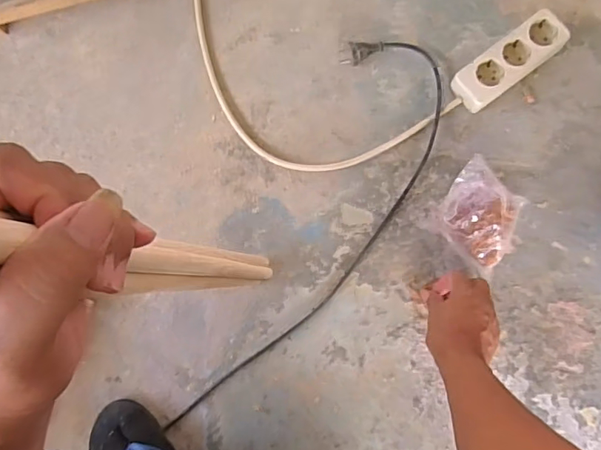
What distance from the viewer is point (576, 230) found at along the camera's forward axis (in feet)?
2.258

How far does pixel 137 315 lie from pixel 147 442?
6.71 inches

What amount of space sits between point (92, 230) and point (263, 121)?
58.1 centimetres

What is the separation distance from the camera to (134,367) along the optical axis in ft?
2.317

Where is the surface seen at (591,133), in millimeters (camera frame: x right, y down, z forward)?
(408, -128, 705)

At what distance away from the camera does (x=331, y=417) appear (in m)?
0.683

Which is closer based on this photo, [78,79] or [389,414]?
[389,414]

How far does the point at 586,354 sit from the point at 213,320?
19.91 inches

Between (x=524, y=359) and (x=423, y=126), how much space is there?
0.344 metres

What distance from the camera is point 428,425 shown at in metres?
0.664

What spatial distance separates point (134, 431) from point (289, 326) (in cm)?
25.0

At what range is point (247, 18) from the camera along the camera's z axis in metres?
0.765

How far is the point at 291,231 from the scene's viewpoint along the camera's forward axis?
0.719 meters

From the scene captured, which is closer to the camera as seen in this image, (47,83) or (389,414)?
(389,414)

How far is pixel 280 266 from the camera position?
716 millimetres

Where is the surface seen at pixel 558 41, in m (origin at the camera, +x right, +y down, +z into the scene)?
(0.350, -0.250, 0.681)

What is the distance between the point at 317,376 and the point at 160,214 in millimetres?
331

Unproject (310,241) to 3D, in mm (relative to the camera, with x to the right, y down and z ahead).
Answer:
(14, 24, 714)

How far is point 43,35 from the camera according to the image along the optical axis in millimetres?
777

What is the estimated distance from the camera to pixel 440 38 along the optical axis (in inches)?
29.33
